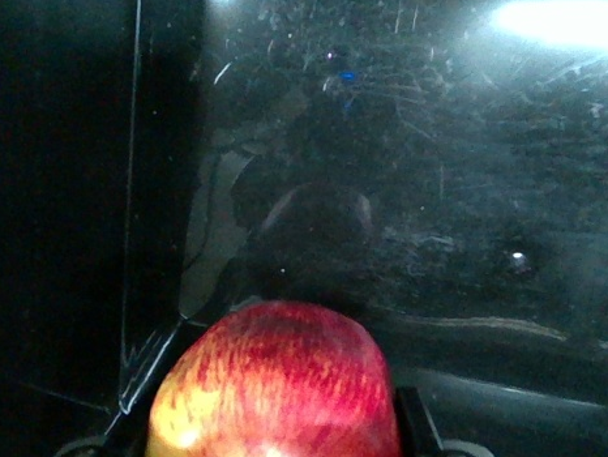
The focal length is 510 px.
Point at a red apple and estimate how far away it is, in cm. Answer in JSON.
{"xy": [272, 417], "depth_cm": 11.2}
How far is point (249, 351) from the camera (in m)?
0.12
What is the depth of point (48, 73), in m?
0.13
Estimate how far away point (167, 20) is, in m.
0.17
